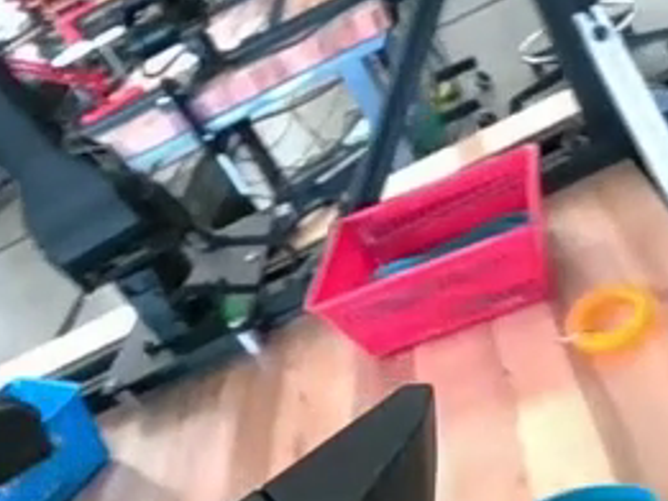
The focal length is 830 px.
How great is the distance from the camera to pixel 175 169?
1790 mm

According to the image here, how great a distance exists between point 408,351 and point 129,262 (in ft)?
0.73

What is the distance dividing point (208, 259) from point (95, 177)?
0.17 metres

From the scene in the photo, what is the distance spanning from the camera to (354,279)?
1.868 feet

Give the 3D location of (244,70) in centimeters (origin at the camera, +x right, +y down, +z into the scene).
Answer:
(-16.6, -35.7, 174.5)

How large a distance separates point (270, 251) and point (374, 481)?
2.147ft

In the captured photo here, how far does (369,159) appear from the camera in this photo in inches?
23.62

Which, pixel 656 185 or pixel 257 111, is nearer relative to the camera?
pixel 656 185

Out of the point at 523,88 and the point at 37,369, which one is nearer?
the point at 37,369

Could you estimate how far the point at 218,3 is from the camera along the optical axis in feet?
7.04

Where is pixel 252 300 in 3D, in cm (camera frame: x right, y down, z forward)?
(-5.8, 3.8, 64.9)

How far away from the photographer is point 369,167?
0.60m

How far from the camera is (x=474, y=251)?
0.47 m

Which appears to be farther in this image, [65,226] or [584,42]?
[65,226]

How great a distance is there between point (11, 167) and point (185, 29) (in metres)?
1.36

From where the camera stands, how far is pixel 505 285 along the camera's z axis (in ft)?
1.58

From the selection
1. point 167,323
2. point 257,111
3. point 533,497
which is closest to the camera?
point 533,497

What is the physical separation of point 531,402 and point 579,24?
0.858ft

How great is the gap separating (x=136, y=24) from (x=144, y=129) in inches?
10.21

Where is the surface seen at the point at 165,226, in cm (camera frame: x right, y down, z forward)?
(-11.5, -1.6, 63.1)

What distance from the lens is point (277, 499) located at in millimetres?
76

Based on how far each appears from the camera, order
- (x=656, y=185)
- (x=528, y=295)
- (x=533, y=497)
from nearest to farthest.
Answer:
(x=533, y=497) → (x=528, y=295) → (x=656, y=185)

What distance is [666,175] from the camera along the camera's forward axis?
1.620ft
